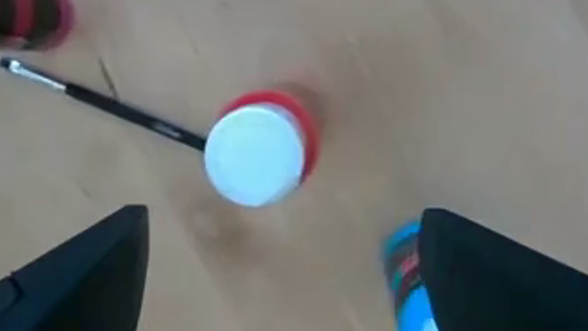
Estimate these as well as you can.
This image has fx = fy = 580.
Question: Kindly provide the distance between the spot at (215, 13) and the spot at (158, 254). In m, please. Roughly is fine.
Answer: Roughly 0.11 meters

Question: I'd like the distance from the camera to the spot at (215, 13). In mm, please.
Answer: Roughly 246 millimeters

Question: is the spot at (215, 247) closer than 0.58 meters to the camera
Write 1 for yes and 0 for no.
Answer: 1

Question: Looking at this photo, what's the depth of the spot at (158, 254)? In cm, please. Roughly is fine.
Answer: Roughly 27 centimeters

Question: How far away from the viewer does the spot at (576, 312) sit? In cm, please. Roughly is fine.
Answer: Roughly 7 centimeters

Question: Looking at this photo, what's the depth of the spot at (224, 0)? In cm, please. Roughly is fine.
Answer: Roughly 25 centimeters

